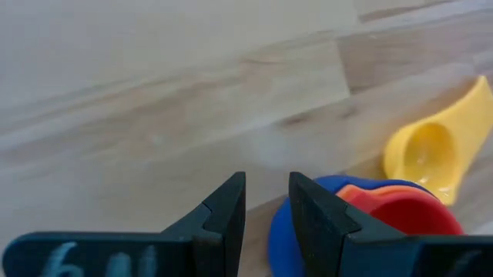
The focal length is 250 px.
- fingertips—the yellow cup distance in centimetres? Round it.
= 13
